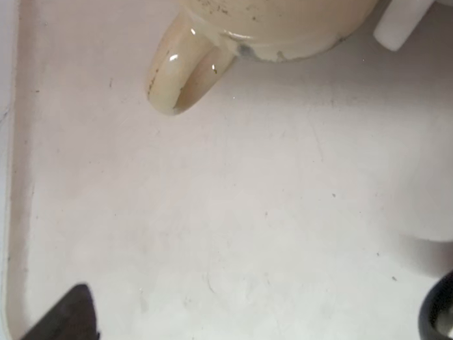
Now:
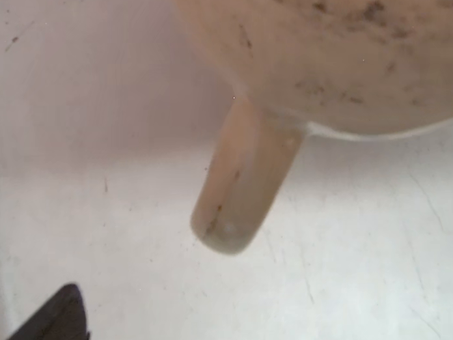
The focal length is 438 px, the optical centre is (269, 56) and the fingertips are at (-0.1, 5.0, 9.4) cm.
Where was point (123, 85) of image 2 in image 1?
[134, 20]
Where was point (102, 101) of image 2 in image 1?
[119, 28]
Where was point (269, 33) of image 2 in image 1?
out of view
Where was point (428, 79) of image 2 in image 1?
[257, 4]
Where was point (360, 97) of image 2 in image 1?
[226, 10]
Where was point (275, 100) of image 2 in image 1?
[190, 9]
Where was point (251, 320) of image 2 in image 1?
[183, 195]
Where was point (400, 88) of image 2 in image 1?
[244, 7]
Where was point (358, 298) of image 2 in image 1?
[257, 197]
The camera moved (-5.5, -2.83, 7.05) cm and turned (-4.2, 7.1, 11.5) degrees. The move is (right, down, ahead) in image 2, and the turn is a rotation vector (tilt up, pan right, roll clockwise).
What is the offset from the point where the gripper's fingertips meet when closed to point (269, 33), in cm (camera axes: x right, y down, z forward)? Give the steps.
In image 1: out of view, so can't triangulate
Estimated depth ~ 7.6 cm
Right of the camera = (x - centre x) * depth / focal length = (269 - 269) * 7.6 / 438 = 0.0 cm
Down from the camera = (y - centre y) * depth / focal length = (33 - 56) * 7.6 / 438 = -0.4 cm
Offset = (right, down, depth) - fingertips = (0.0, -0.4, 7.6) - (-0.1, 5.0, 9.4) = (0.1, -5.4, -1.8) cm
Between the fingers? no
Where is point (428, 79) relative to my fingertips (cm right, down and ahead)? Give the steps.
In image 1: (257, 4)
Lens distortion: small
Without the rotation = (257, 4) rotated by (4.2, -7.1, -11.5) degrees = (188, -21)
Parallax in x = 188 - 428 = -240 px
Pixels from centre = 188 - 269 = -81 px
Depth = (focal length * move right - pixels from centre * move ahead) / parallax = (438 * (-5.5) - (-81) * 7.05) / (-240) = (-2409 - (-571.05)) / (-240) = -1837.95 / (-240) = 7.7 cm
Right of the camera = (x - centre x) * depth / focal length = (428 - 269) * 7.7 / 438 = 2.8 cm
Down from the camera = (y - centre y) * depth / focal length = (79 - 56) * 7.7 / 438 = 0.4 cm
Offset = (right, down, depth) - fingertips = (2.8, 0.4, 7.7) - (-0.1, 5.0, 9.4) = (2.9, -4.6, -1.7) cm
Between the fingers? no
